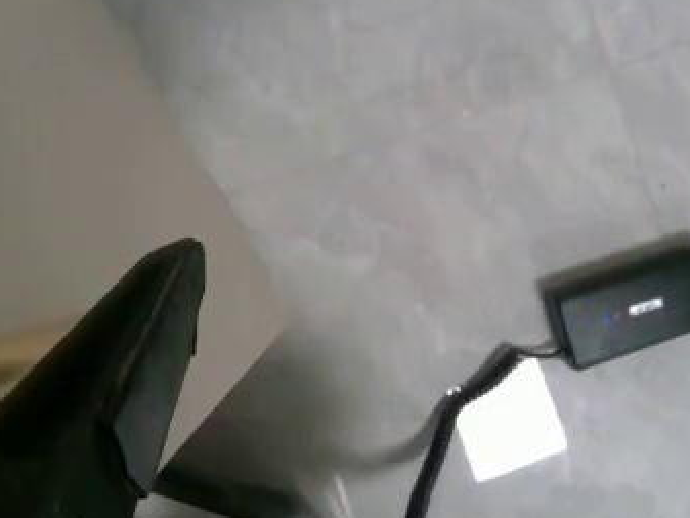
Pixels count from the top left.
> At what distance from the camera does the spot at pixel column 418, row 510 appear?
0.783 m
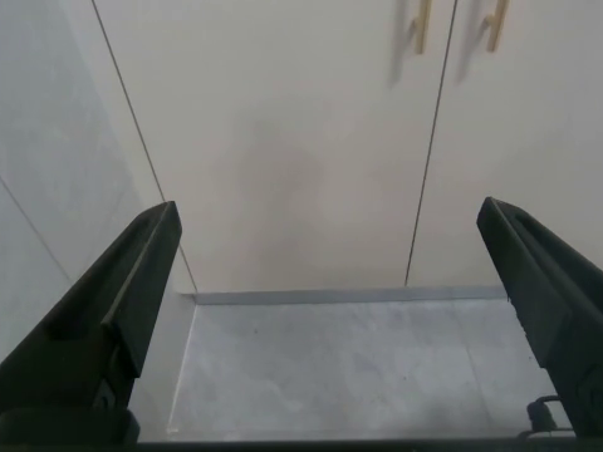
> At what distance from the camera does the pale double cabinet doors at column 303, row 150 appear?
0.557 m
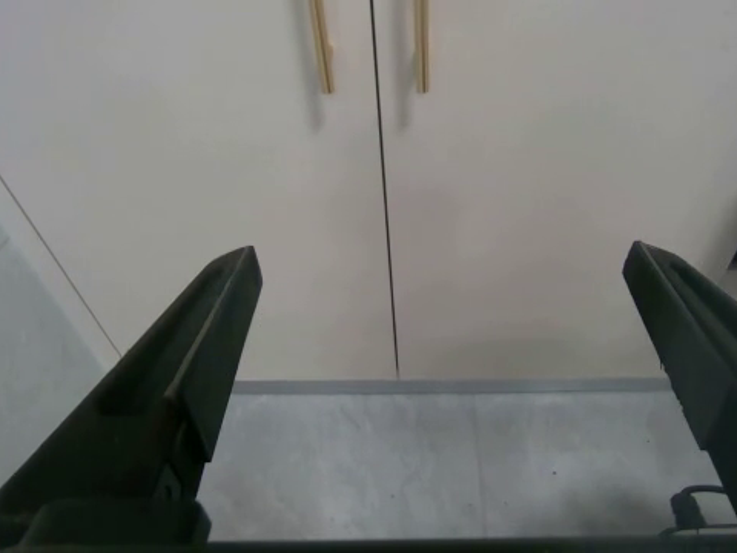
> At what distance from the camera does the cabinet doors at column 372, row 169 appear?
0.492 m
